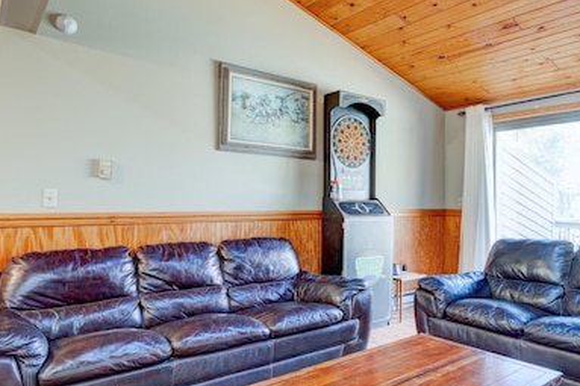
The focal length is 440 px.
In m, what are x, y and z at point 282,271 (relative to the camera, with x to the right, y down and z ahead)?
(-0.04, 0.63, 3.55)

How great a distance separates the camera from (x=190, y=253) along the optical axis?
10.7ft

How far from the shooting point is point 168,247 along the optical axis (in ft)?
10.7

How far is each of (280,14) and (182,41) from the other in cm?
101

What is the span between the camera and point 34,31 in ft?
9.92

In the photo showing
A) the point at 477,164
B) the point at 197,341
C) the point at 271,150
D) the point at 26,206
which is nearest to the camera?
the point at 197,341

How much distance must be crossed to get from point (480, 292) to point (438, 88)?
2520 mm

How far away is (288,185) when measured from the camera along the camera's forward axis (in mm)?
4144

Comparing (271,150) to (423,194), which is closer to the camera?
(271,150)

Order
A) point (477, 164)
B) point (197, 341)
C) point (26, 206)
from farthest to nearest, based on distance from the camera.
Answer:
point (477, 164) → point (26, 206) → point (197, 341)

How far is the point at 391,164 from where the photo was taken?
4.84m

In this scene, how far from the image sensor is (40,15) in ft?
9.11

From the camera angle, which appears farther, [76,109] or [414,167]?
[414,167]

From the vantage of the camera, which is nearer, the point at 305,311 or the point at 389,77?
the point at 305,311

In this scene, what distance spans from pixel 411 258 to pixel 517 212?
132 cm

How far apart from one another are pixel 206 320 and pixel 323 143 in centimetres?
217

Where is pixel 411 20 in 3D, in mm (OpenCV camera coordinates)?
(1107, -1561, 3906)

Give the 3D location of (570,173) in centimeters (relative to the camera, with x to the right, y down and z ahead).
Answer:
(291, -20, 423)

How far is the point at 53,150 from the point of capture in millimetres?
3143

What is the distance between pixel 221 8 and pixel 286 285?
92.4 inches

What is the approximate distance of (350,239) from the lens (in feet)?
13.0

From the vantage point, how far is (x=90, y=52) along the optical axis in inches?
128

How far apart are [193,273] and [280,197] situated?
3.92 feet
